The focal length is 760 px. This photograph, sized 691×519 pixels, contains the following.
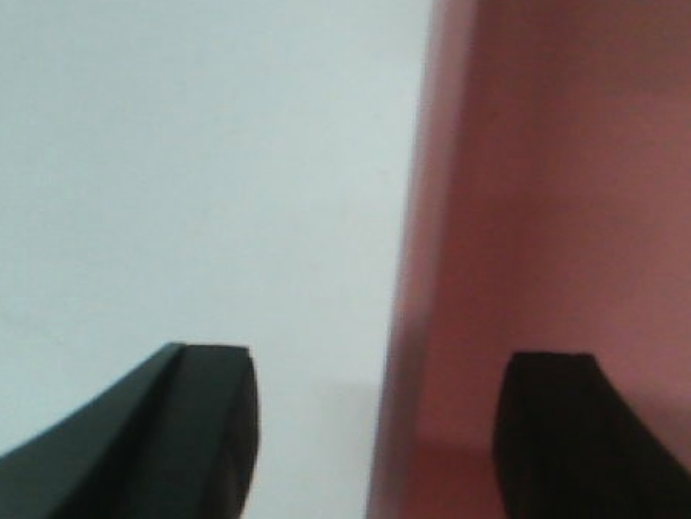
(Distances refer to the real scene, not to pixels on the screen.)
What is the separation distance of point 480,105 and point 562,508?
0.372 ft

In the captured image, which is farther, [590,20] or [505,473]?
[590,20]

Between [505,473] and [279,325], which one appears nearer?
[505,473]

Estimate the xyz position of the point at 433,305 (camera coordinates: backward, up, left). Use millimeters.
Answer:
(-194, -12, -22)

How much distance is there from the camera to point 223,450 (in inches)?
3.63

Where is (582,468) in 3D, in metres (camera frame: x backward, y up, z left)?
(-0.088, -0.024, -0.027)

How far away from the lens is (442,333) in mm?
194

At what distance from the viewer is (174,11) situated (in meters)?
0.180

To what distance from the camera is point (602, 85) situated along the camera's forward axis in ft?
0.563

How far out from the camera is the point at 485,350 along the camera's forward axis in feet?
0.620

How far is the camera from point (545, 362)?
4.33 inches

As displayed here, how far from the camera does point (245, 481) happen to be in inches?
4.34

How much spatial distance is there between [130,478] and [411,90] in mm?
112

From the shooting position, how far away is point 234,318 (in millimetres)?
195

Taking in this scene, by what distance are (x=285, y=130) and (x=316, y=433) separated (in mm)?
81

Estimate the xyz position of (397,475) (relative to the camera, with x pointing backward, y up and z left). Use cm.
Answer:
(-20.3, -5.7, -1.4)

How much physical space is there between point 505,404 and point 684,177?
9.4cm

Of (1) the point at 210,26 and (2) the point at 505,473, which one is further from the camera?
(1) the point at 210,26

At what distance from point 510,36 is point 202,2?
7.2 cm

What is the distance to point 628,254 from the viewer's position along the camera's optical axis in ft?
0.597

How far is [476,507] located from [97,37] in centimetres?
15.1
